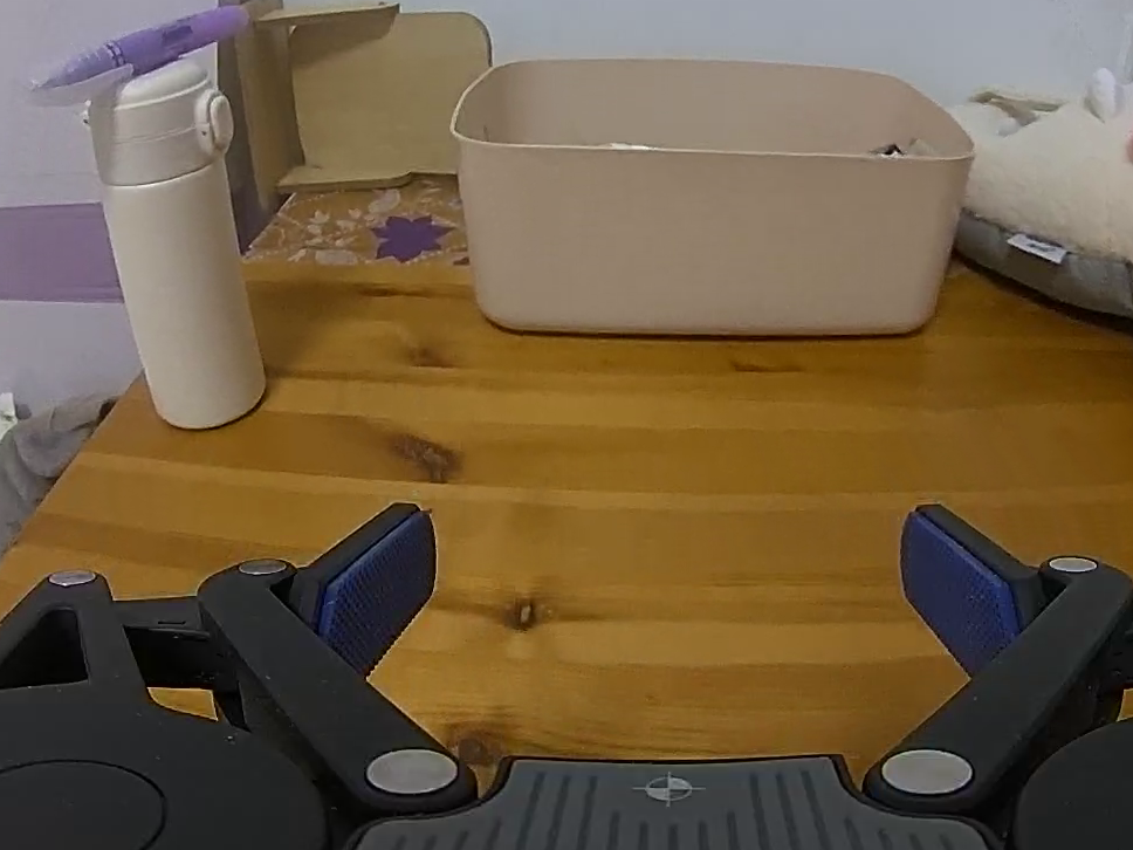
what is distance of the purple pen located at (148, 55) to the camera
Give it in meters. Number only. 0.336
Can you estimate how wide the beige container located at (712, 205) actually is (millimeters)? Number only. 273
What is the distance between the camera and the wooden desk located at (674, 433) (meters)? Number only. 0.430
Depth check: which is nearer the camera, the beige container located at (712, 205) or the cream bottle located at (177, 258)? cream bottle
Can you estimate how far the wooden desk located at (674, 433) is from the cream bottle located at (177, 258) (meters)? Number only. 0.256
